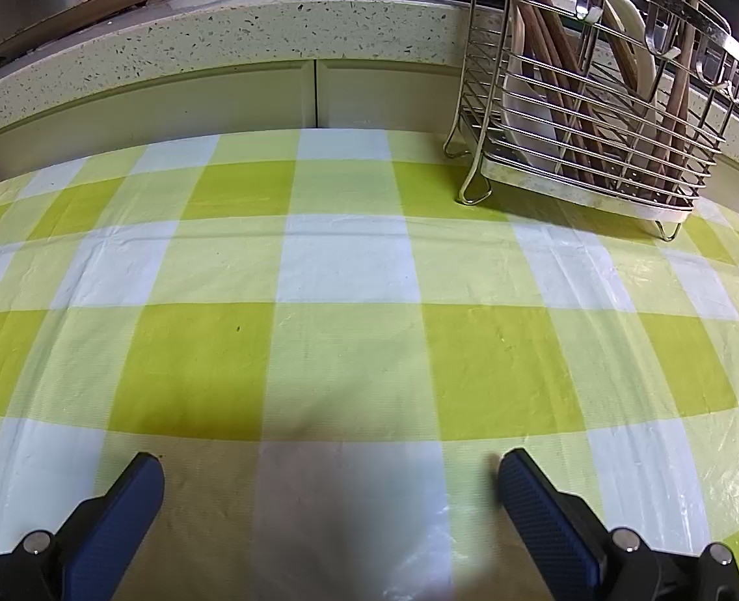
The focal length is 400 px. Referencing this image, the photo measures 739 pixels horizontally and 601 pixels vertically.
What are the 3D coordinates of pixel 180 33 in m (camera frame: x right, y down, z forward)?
(-0.103, -0.160, 0.176)

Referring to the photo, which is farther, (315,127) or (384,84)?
(315,127)

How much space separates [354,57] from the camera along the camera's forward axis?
0.202 m

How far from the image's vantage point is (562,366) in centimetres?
14.1

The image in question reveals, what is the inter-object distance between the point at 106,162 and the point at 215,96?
9.4cm

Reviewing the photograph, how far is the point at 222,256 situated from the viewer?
16.8cm

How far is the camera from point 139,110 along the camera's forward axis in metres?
0.225

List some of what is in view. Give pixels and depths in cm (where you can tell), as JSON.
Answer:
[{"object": "utensils", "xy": [548, 60], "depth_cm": 15.9}, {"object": "wire rack", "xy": [593, 112]}, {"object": "desk", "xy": [333, 360], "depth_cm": 13.6}]

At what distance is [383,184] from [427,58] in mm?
84

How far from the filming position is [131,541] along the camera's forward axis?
0.073m

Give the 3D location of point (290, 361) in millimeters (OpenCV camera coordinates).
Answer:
(-27, 21, 134)

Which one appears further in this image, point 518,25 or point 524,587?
point 518,25

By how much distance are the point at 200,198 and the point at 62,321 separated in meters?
0.097

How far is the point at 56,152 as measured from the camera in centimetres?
23.5

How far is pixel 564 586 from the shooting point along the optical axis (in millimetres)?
63

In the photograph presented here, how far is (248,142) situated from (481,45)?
0.159 metres

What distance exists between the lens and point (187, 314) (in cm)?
14.5

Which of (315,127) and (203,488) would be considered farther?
(315,127)
